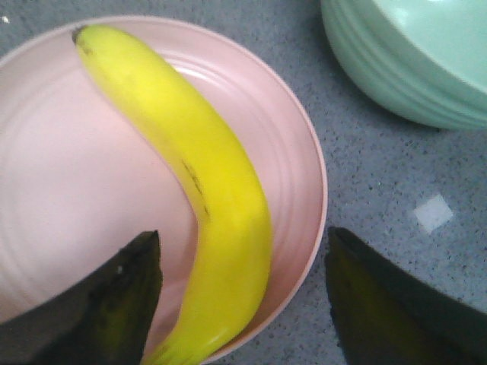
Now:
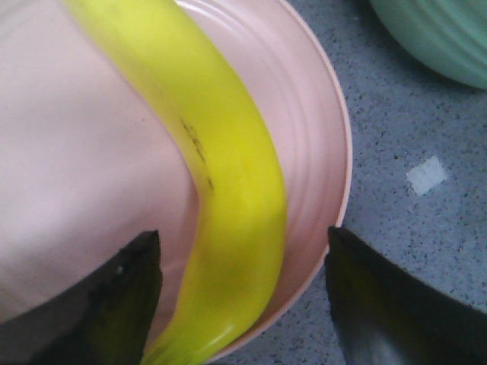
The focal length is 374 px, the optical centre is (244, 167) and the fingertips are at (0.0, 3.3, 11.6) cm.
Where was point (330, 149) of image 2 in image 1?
[309, 182]
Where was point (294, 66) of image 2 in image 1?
[277, 115]
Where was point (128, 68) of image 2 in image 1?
[140, 123]
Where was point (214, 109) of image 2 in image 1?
[208, 151]
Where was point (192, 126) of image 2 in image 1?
[191, 166]
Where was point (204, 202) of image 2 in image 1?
[202, 228]
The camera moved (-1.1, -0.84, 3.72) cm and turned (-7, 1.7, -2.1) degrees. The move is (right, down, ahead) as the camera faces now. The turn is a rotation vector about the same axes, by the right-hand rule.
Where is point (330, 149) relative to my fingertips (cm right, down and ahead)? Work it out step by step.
Match in image 1: (309, 182)
Lens distortion: small
With the camera's turn undone = (309, 182) rotated by (7, -1.7, 2.1) degrees = (298, 138)
Disparity in x = 298 - 330 = -32 px
Pixels from centre = 298 - 244 = 54 px
Depth = (focal length * move right - pixels from centre * move ahead) / disparity = (374 * (-1.1) - 54 * 3.72) / (-32) = (-411.4 - 200.88) / (-32) = -612.28 / (-32) = 19.1 cm
Right of the camera = (x - centre x) * depth / focal length = (330 - 244) * 19.1 / 374 = 4.4 cm
Down from the camera = (y - centre y) * depth / focal length = (149 - 167) * 19.1 / 374 = -0.9 cm
From the fingertips = (right, down, depth) - fingertips = (4.4, -0.9, 19.1) - (0.0, 3.3, 11.6) = (4.4, -4.2, 7.5) cm
Between the fingers? no
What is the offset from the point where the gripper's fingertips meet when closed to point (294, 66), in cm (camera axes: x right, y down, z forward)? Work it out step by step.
Match in image 1: (277, 115)
Lens distortion: small
With the camera's turn undone = (277, 115) rotated by (7, -1.7, 2.1) degrees = (269, 69)
Disparity in x = 269 - 294 = -25 px
Pixels from centre = 269 - 244 = 25 px
Depth = (focal length * move right - pixels from centre * move ahead) / disparity = (374 * (-1.1) - 25 * 3.72) / (-25) = (-411.4 - 93) / (-25) = -504.4 / (-25) = 20.2 cm
Right of the camera = (x - centre x) * depth / focal length = (294 - 244) * 20.2 / 374 = 2.7 cm
Down from the camera = (y - centre y) * depth / focal length = (66 - 167) * 20.2 / 374 = -5.5 cm
From the fingertips = (right, down, depth) - fingertips = (2.7, -5.5, 20.2) - (0.0, 3.3, 11.6) = (2.7, -8.8, 8.6) cm
Between the fingers? no
